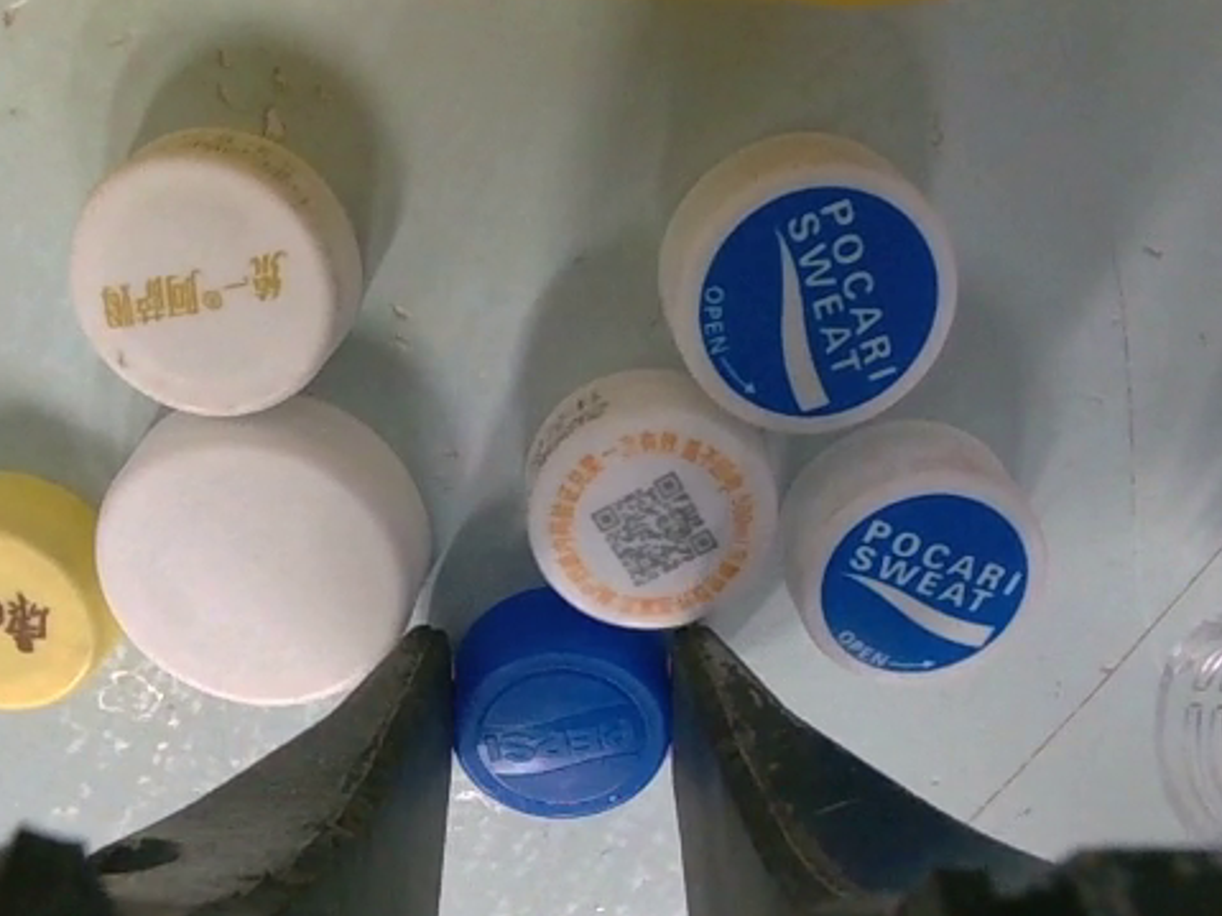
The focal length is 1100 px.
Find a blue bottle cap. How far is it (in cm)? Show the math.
Position in the image: (559, 736)
Endpoints: (562, 600), (562, 817)
Span in pixels = 817 - 600 = 217 px
True span ≈ 2.8 cm
Depth = focal length · true span / span in pixels = 1100 · 2.8 / 217 = 14.2 cm
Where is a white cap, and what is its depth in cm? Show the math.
Position in the image: (215, 266)
Endpoints: (101, 184), (327, 358)
Span in pixels = √((327 - 101)² + (358 - 184)²) = 285 px
True span ≈ 2.9 cm
Depth = focal length · true span / span in pixels = 1100 · 2.9 / 285 = 11.2 cm
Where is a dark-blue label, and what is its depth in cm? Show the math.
Position in the image: (822, 276)
Endpoints: (732, 388), (905, 215)
Span in pixels = √((905 - 732)² + (388 - 215)²) = 245 px
True span ≈ 2.4 cm
Depth = focal length · true span / span in pixels = 1100 · 2.4 / 245 = 10.8 cm
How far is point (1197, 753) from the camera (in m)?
0.126
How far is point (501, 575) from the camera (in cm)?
14.4
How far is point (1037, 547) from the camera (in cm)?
12.7
